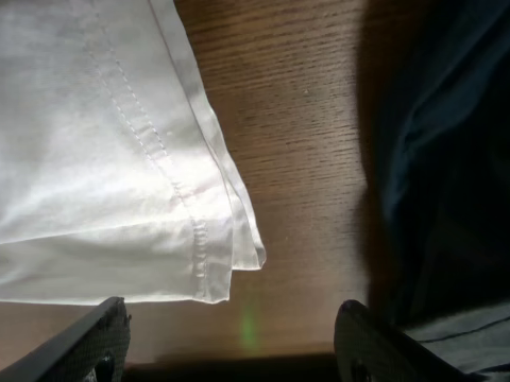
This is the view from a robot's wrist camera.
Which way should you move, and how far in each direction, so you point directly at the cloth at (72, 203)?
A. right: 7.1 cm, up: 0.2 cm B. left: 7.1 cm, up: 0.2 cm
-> B
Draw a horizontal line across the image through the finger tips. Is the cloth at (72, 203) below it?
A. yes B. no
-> B
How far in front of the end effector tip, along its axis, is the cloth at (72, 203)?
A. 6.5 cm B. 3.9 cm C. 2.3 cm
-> A
